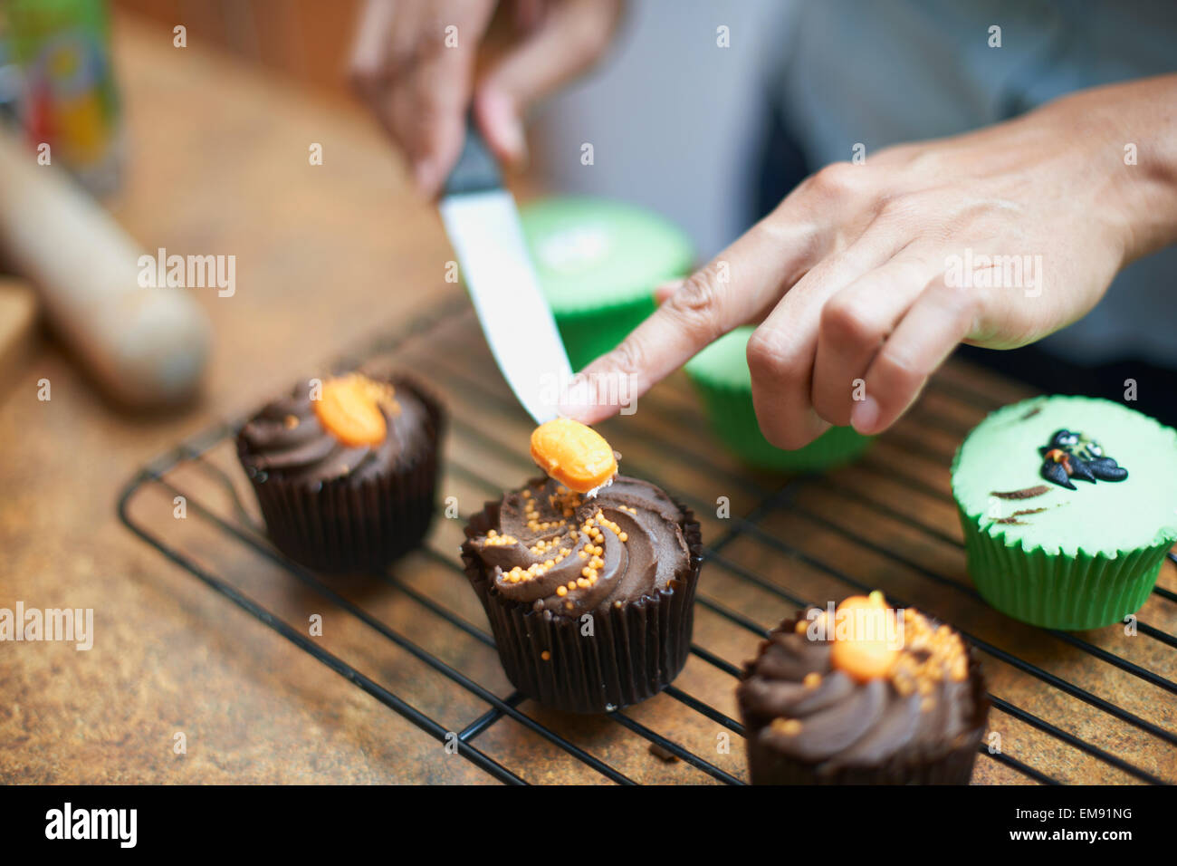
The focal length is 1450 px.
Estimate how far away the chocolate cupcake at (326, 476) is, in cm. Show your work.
Edges: (236, 452), (442, 452)
Actual size ≈ 6.4 cm
Size in the image = 442 − 236 = 206 px
Distance from the camera = focal length × actual size ÷ size in the image = 1450 × 6.4 ÷ 206 = 45.0 cm
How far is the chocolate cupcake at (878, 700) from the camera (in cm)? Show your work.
Edges: (737, 687), (986, 687)
Actual size ≈ 6.0 cm
Size in the image = 986 − 737 = 249 px
Distance from the camera = focal length × actual size ÷ size in the image = 1450 × 6.0 ÷ 249 = 34.9 cm
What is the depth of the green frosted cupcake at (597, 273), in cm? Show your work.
Edges: (544, 199), (603, 355)
Actual size ≈ 6.2 cm
Size in the image = √((603 − 544)² + (355 − 199)²) = 167 px
Distance from the camera = focal length × actual size ÷ size in the image = 1450 × 6.2 ÷ 167 = 53.8 cm
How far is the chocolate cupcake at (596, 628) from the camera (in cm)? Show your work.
Edges: (461, 557), (702, 557)
Actual size ≈ 6.6 cm
Size in the image = 702 − 461 = 241 px
Distance from the camera = focal length × actual size ÷ size in the image = 1450 × 6.6 ÷ 241 = 39.7 cm
